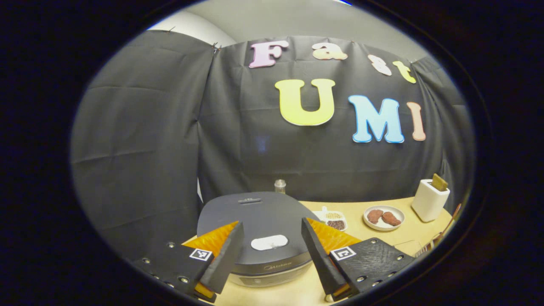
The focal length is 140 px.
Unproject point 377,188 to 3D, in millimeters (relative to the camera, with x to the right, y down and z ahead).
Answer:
(640, 238, 621)

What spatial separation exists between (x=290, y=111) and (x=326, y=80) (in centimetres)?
32.0

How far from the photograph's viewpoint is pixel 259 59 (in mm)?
759

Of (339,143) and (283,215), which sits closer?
(283,215)

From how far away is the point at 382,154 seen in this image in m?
0.604

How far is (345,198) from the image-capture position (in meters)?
0.682

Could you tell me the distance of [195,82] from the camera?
752mm

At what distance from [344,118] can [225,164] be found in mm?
782

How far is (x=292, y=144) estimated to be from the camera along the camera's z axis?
0.730m

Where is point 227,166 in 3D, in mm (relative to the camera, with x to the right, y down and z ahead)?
(-290, 90, 834)

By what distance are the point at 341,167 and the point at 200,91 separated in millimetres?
1111

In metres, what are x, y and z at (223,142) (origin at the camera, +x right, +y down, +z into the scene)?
(-0.311, -0.083, 0.818)

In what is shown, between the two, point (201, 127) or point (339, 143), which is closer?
point (339, 143)

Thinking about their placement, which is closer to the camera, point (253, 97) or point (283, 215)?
point (283, 215)

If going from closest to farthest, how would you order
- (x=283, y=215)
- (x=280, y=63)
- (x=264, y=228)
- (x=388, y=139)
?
(x=264, y=228), (x=283, y=215), (x=388, y=139), (x=280, y=63)

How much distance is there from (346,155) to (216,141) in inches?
31.26

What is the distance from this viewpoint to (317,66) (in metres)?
0.669

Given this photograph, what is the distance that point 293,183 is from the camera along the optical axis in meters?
0.751

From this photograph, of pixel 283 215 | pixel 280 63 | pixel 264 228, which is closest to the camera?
pixel 264 228

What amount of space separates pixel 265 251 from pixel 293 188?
631 millimetres

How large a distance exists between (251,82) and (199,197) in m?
0.960

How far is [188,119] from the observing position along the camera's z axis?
2.462 feet

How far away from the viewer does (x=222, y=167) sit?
0.839 m
